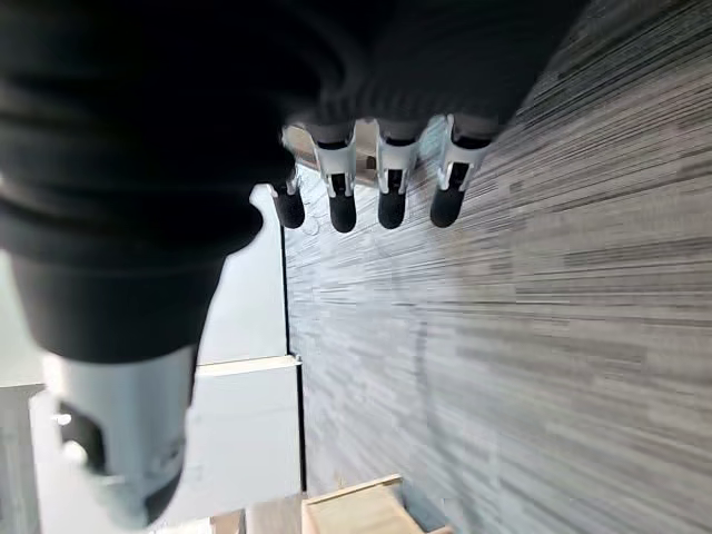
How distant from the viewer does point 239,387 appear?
218.1cm

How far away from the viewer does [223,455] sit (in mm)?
2146

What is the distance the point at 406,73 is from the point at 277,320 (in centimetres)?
256.3

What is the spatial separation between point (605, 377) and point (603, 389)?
0.074 ft

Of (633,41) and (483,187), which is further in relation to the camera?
(483,187)

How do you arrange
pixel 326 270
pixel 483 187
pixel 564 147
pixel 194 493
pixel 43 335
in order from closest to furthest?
pixel 43 335 < pixel 564 147 < pixel 483 187 < pixel 326 270 < pixel 194 493

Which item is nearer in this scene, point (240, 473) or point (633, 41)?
point (633, 41)

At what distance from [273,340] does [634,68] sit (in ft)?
7.731

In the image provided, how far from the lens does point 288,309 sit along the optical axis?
2.452m

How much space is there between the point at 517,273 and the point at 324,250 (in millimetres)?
1141

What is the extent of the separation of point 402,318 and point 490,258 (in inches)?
16.39

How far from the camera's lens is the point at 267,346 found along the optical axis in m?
2.552

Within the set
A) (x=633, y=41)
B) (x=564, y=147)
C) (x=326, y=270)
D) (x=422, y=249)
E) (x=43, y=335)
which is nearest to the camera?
(x=43, y=335)

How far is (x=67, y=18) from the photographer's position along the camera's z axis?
0.150 ft

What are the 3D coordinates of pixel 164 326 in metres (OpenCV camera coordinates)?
(-0.033, 0.008, 0.066)

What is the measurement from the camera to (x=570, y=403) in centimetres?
66.5

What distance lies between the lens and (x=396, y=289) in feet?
3.875

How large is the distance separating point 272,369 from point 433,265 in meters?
1.553

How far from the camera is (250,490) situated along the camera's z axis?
219.8cm

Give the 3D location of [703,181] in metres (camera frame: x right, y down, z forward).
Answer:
(0.499, -0.140, 0.473)

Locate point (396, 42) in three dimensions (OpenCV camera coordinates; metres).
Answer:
(0.010, -0.044, 0.064)

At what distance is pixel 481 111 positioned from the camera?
0.271ft

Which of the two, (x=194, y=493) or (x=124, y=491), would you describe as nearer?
(x=124, y=491)
